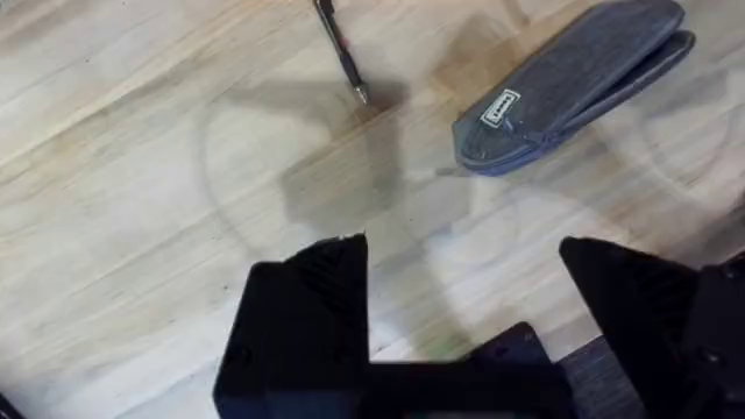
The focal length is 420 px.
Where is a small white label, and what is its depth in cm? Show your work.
Location: (492, 116)
Edge pixels: (488, 124), (512, 91)
Size in pixels = √((512 − 488)² + (124 − 91)²) = 41 px
True size ≈ 3.9 cm
Depth = focal length × true size ÷ size in pixels = 420 × 3.9 ÷ 41 = 40.0 cm
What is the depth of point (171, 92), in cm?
40.9
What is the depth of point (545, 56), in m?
0.410
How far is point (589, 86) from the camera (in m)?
0.365
